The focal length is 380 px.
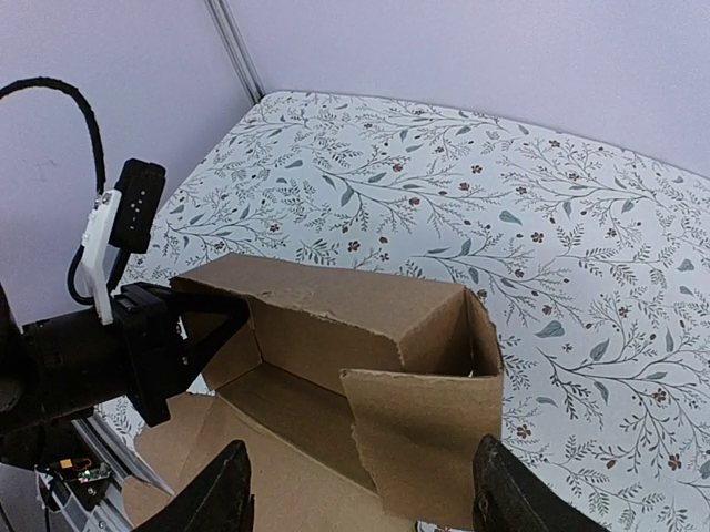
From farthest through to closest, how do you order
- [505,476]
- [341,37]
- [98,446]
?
[341,37] → [98,446] → [505,476]

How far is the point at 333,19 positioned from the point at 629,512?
80.7 cm

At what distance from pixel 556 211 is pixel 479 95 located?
0.818 feet

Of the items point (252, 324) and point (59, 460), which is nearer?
point (252, 324)

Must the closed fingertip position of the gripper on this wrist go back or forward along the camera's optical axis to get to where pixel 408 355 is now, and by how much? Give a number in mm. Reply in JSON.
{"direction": "forward", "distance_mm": 31}

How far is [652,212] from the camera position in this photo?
1.354 ft

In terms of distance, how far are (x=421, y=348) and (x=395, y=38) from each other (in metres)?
0.591

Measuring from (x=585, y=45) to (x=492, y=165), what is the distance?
0.766 feet

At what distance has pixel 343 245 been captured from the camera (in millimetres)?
493

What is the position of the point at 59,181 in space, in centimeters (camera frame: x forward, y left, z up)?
(48.1, 48.9, 13.6)

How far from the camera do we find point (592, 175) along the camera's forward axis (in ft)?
1.537

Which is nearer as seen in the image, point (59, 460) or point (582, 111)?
point (59, 460)

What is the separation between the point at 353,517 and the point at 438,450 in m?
0.084

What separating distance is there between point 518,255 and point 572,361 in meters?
0.144

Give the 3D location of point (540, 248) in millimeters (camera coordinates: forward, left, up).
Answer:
(427, -226, 18)

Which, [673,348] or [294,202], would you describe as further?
[294,202]

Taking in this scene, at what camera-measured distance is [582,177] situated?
470 millimetres

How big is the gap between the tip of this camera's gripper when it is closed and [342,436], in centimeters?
11.7

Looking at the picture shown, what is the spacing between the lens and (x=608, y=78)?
0.419 metres

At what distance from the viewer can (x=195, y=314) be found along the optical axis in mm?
236

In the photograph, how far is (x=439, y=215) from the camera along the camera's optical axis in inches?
19.14

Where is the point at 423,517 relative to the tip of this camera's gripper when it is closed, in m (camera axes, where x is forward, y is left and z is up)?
(0.042, -0.027, -0.055)

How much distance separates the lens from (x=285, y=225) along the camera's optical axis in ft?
1.752

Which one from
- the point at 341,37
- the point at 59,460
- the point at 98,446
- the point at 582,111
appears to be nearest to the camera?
the point at 59,460

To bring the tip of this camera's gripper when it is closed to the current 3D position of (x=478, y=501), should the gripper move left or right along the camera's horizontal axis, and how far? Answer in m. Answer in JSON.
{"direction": "right", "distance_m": 0.032}

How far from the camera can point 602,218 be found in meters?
0.427

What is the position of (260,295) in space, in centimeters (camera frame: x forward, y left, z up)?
(17.6, 4.6, -1.5)
